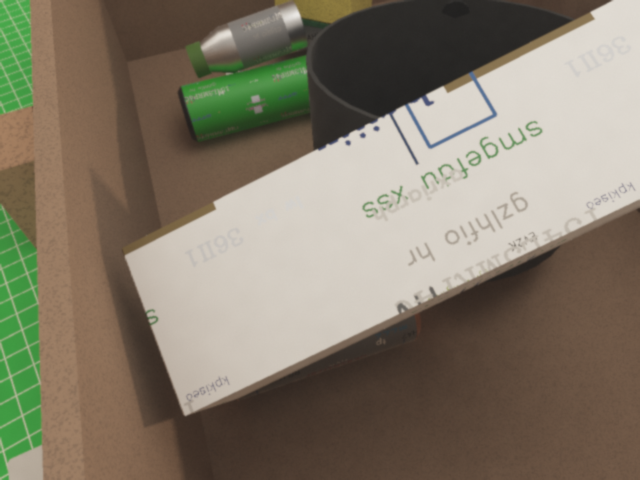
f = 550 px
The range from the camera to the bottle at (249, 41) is 48.5 centimeters.
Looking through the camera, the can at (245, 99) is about 49.9 centimeters away.
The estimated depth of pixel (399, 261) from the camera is 20.6 centimeters.
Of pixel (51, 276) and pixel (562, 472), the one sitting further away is pixel (562, 472).
